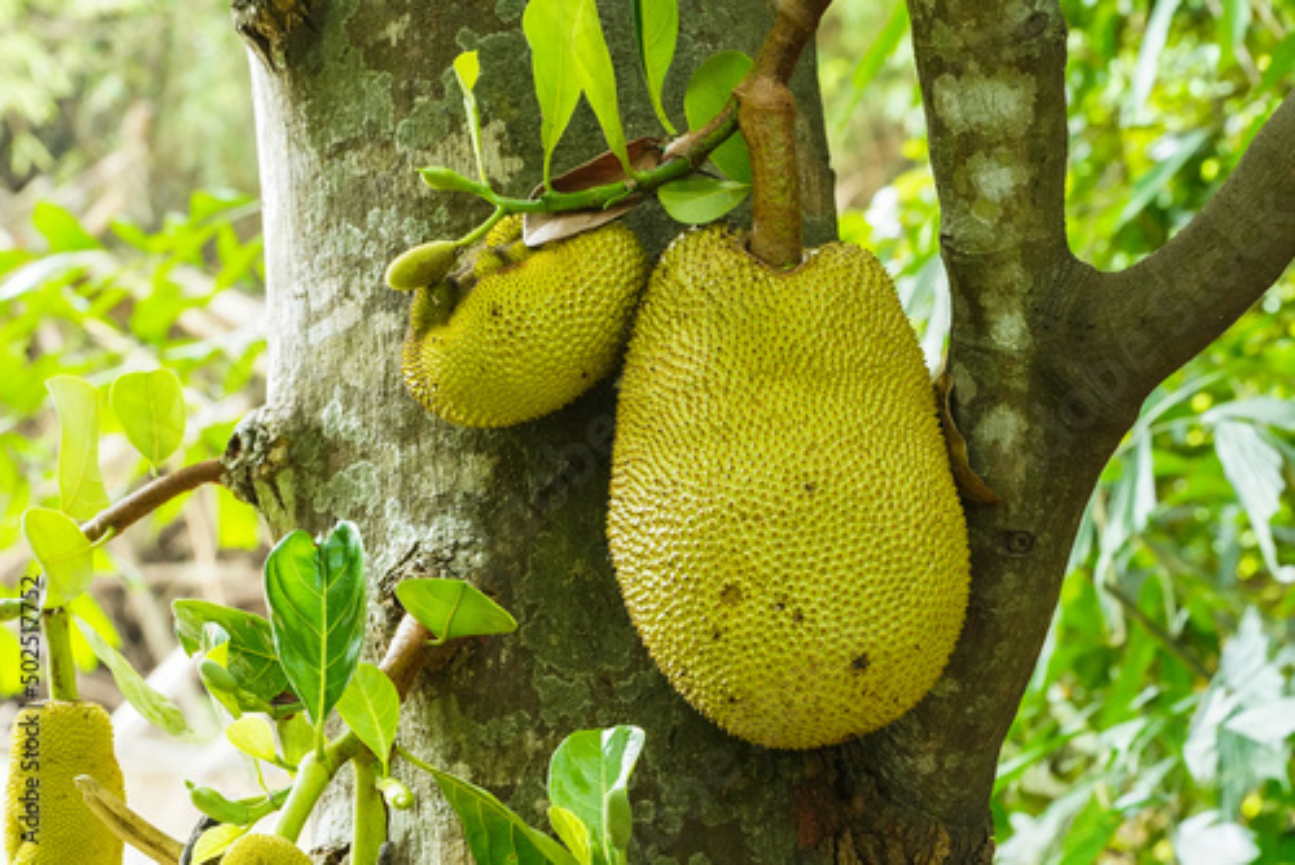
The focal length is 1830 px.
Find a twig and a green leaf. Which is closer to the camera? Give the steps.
Twig: at (151, 498), depth ≈ 139.2 cm
Green leaf: at (317, 615), depth ≈ 110.6 cm
Compare the depths: 110.6 < 139.2
Closer to the camera: green leaf
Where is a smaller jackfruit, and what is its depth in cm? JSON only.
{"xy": [524, 327], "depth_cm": 123.8}
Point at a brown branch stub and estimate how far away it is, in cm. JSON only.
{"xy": [773, 169], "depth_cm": 125.3}
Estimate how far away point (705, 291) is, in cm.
125.6
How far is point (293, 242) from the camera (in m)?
1.443
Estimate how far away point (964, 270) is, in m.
1.240
